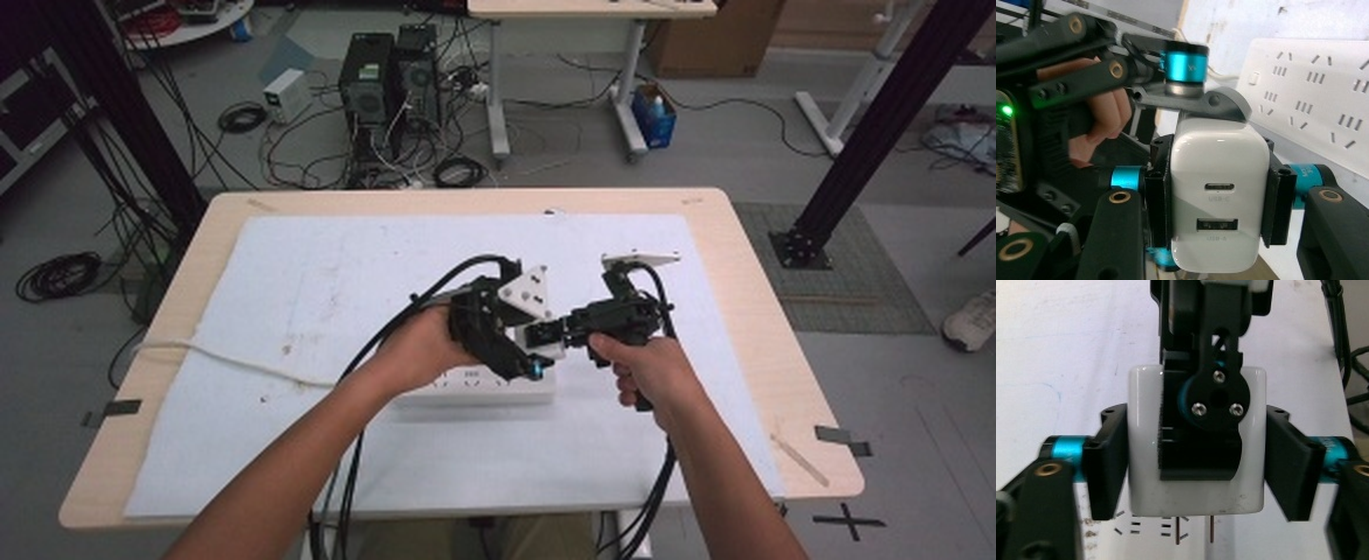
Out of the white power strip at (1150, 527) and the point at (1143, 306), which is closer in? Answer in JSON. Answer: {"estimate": "white power strip at (1150, 527)"}
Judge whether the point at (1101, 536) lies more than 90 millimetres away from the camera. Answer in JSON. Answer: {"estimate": true}
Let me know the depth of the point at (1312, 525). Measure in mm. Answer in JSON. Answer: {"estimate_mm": 216}
